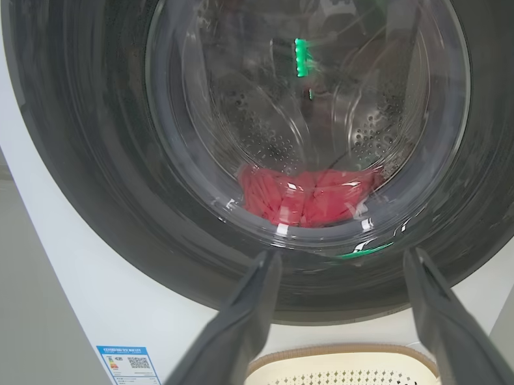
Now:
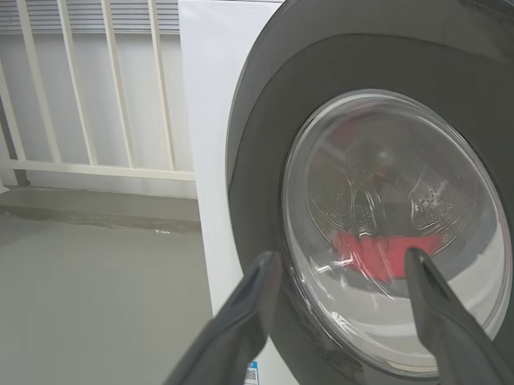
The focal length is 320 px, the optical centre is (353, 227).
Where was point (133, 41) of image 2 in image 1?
out of view
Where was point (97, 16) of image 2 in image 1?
out of view
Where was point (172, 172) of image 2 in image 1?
hidden
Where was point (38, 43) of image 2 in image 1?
out of view
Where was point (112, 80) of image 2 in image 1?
out of view
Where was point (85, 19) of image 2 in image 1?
out of view
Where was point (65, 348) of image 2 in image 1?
out of view
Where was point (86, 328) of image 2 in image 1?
out of view
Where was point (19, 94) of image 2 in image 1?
out of view
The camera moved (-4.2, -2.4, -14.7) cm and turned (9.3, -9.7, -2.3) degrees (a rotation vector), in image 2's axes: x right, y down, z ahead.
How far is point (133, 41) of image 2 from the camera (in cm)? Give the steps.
In image 1: out of view, so can't triangulate
Depth ~ 120.8 cm
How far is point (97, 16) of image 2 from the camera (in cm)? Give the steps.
In image 1: out of view, so can't triangulate
Depth ~ 116.0 cm
